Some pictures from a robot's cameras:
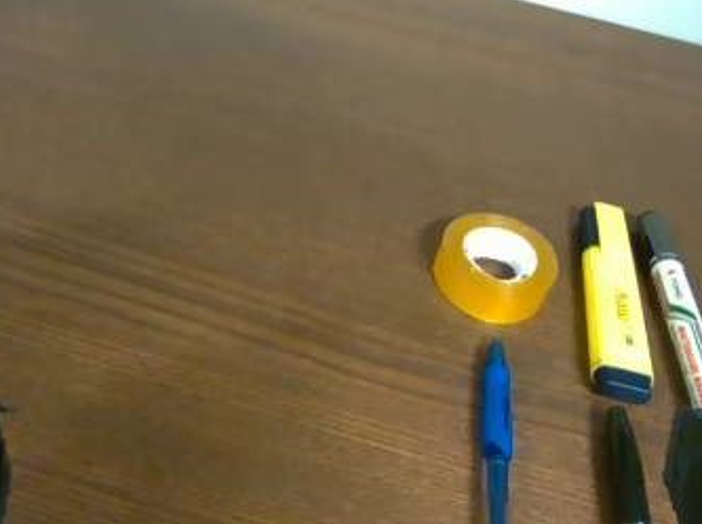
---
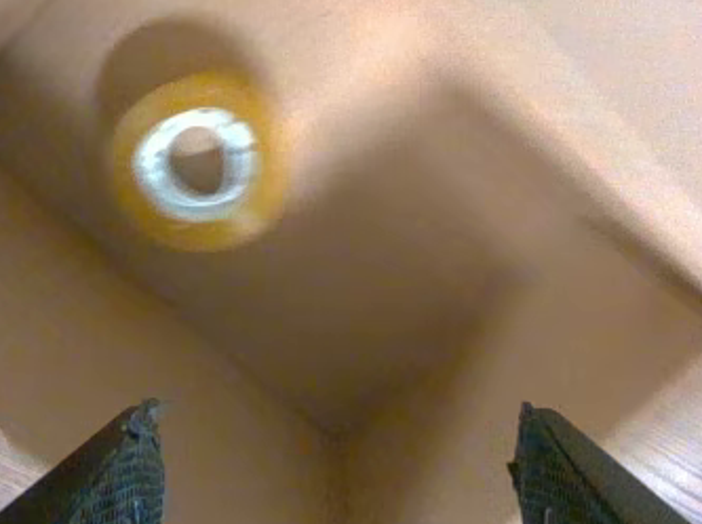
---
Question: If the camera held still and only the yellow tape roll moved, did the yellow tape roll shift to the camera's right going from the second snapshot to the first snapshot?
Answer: yes

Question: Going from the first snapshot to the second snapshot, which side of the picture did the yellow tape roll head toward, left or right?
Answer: left

